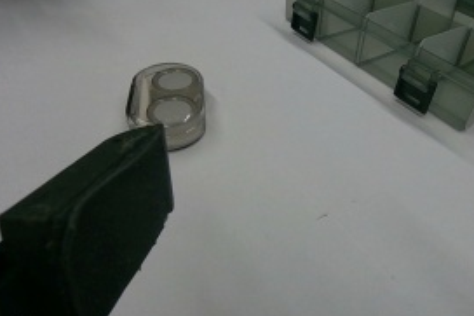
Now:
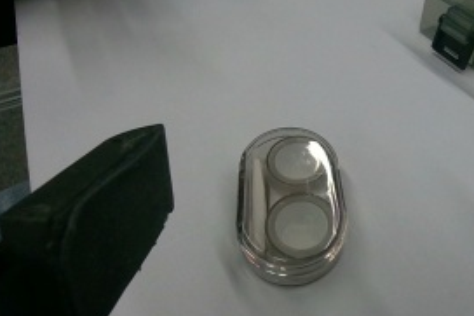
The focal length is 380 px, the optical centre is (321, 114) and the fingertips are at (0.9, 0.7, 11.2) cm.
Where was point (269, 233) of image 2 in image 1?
[149, 115]
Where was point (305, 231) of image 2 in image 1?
[176, 115]
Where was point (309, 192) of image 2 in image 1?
[181, 95]
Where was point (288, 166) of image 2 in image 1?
[168, 83]
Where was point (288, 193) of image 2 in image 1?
[166, 95]
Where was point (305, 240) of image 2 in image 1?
[175, 118]
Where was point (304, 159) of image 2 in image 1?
[180, 79]
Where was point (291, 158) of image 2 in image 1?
[171, 79]
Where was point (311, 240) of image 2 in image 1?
[179, 118]
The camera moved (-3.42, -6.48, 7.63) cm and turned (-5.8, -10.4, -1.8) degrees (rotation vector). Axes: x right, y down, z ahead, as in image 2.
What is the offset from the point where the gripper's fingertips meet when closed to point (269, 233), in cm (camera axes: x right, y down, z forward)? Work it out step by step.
In image 1: (149, 115)
Lens distortion: small
With the camera's turn undone = (149, 115) rotated by (5.8, 10.4, 1.8) degrees = (227, 73)
Shift in y = 73 - 233 = -160 px
Pixels from centre = 73 - 114 = -41 px
Depth = (focal length * move down - pixels from centre * move ahead) / shift = (380 * (-6.48) - (-41) * 7.63) / (-160) = (-2462.4 - (-312.83)) / (-160) = -2149.57 / (-160) = 13.4 cm
Right of the camera = (x - centre x) * depth / focal length = (269 - 321) * 13.4 / 380 = -1.8 cm
Down from the camera = (y - centre y) * depth / focal length = (233 - 114) * 13.4 / 380 = 4.2 cm
Offset = (right, down, depth) - fingertips = (-1.8, 4.2, 13.4) - (0.9, 0.7, 11.2) = (-2.7, 3.5, 2.2) cm
Between the fingers? no
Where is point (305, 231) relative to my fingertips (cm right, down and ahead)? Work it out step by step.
In image 1: (176, 115)
Lens distortion: small
With the camera's turn undone = (176, 115) rotated by (5.8, 10.4, 1.8) degrees = (251, 74)
Shift in y = 74 - 231 = -157 px
Pixels from centre = 74 - 114 = -40 px
Depth = (focal length * move down - pixels from centre * move ahead) / shift = (380 * (-6.48) - (-40) * 7.63) / (-157) = (-2462.4 - (-305.2)) / (-157) = -2157.2 / (-157) = 13.7 cm
Right of the camera = (x - centre x) * depth / focal length = (305 - 321) * 13.7 / 380 = -0.6 cm
Down from the camera = (y - centre y) * depth / focal length = (231 - 114) * 13.7 / 380 = 4.2 cm
Offset = (right, down, depth) - fingertips = (-0.6, 4.2, 13.7) - (0.9, 0.7, 11.2) = (-1.5, 3.5, 2.5) cm
Between the fingers? no
